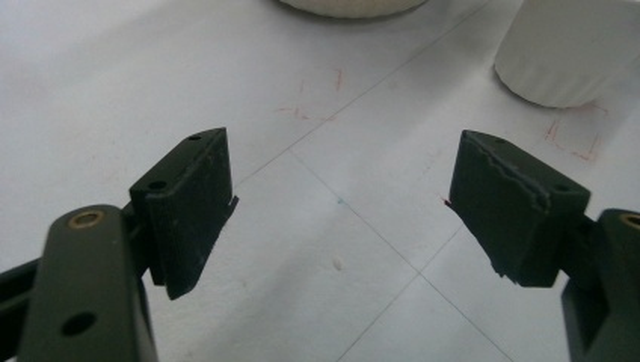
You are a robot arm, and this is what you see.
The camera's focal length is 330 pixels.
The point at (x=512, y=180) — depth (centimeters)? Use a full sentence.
The point at (x=512, y=180) is at a depth of 8.1 cm.
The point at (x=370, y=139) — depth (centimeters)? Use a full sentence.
The point at (x=370, y=139) is at a depth of 18.5 cm.
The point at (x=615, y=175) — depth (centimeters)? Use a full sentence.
The point at (x=615, y=175) is at a depth of 17.1 cm.
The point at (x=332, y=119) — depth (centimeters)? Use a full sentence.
The point at (x=332, y=119) is at a depth of 19.1 cm.
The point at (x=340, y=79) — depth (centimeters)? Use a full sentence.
The point at (x=340, y=79) is at a depth of 20.8 cm.
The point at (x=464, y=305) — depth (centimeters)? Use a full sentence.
The point at (x=464, y=305) is at a depth of 14.1 cm.
